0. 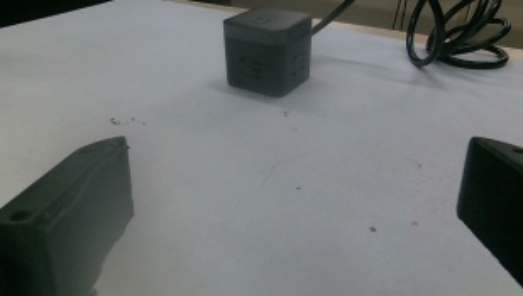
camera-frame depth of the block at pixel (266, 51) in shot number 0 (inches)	11.2
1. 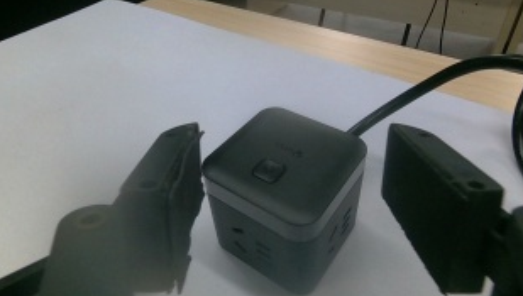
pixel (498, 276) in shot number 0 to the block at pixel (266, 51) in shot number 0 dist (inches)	8.1
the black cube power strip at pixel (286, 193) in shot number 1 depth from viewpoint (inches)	5.9
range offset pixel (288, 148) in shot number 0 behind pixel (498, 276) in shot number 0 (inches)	3.3
